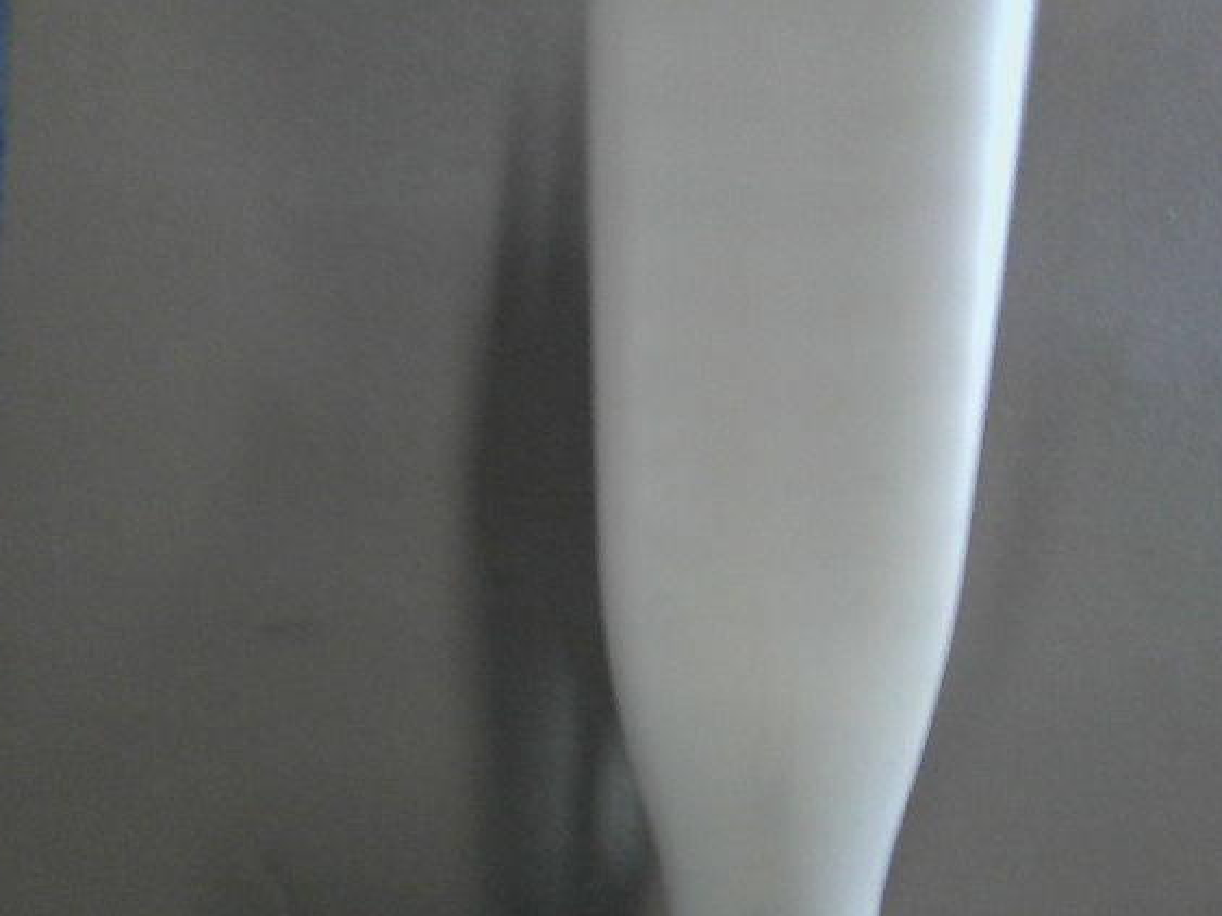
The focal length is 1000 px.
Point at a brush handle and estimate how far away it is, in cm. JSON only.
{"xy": [806, 155], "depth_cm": 12.1}
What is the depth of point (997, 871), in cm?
24.6
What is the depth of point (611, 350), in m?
0.128
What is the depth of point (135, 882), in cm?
22.4
